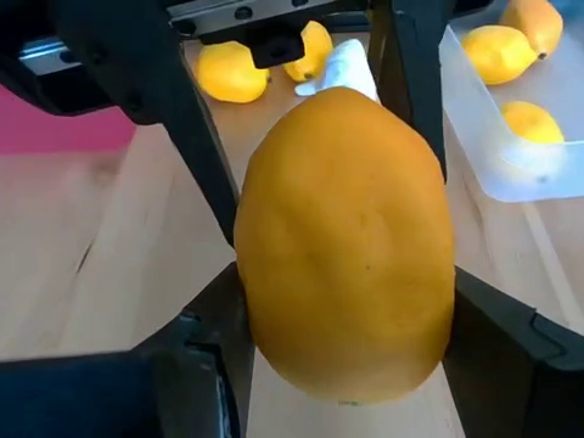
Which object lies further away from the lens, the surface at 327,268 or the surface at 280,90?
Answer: surface at 280,90
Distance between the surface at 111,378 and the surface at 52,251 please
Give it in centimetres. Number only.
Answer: 29.7
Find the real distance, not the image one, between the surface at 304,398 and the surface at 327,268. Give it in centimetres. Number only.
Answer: 16.9
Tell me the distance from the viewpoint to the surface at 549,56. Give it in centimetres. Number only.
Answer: 36.6
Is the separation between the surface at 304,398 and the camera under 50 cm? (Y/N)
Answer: Y
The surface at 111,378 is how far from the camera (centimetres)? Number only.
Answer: 4.0
